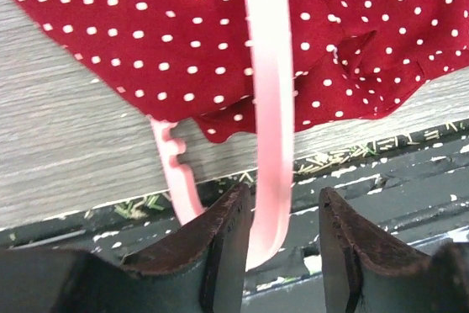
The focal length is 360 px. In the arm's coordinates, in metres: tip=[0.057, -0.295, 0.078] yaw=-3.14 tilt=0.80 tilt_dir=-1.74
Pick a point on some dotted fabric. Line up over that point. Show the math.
Dotted fabric: at (405, 14)
Spot straight below the gripper: (279, 193)
Error right in the picture ≈ 0.073 m
Error up in the picture ≈ 0.089 m
Picture right, in the arm's axes = (cos(yaw), sin(yaw)) = (cos(-3.14), sin(-3.14)) = (-1.000, -0.002)
Picture up, in the arm's axes = (-sin(yaw), cos(yaw)) = (0.002, -1.000)
Move = error right × picture right + error up × picture up = 0.073 × (-1.000, -0.002) + 0.089 × (0.002, -1.000) = (-0.073, -0.089) m
Target = tip + move = (0.057, -0.295) + (-0.073, -0.089) = (-0.016, -0.384) m
Distance to move = √((-0.073)² + (-0.089)²) = 0.115 m
Lined up already (within 0.02 m)? 0.115 ≥ 0.02, so no
